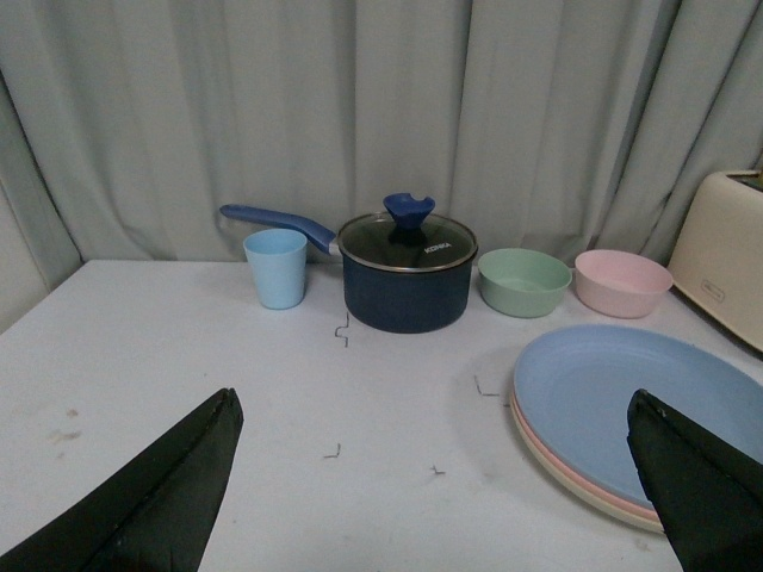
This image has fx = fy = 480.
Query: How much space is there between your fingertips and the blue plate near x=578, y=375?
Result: 438 millimetres
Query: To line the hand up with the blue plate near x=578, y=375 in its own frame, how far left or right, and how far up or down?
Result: 195 millimetres right, 249 millimetres down
